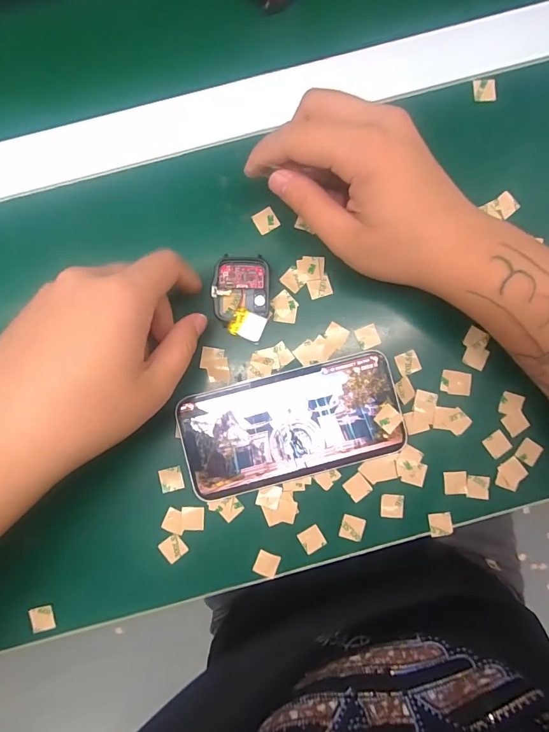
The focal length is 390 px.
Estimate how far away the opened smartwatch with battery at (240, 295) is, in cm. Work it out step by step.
Opposite edges: (248, 258), (249, 342)
Physical size across the line of sight ~ 5.6 cm
Size in pixels = sqrt((249 - 248)**2 + (342 - 258)**2) = 84 px
Depth = focal length * physical size / size in pixels = 390 * 5.6 / 84 = 26.0 cm
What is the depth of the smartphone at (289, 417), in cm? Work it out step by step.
Opposite edges: (184, 452), (396, 399)
Physical size across the line of sight ~ 14.7 cm
Size in pixels = sqrt((396 - 184)**2 + (452 - 399)**2) = 219 px
Depth = focal length * physical size / size in pixels = 390 * 14.7 / 219 = 26.2 cm
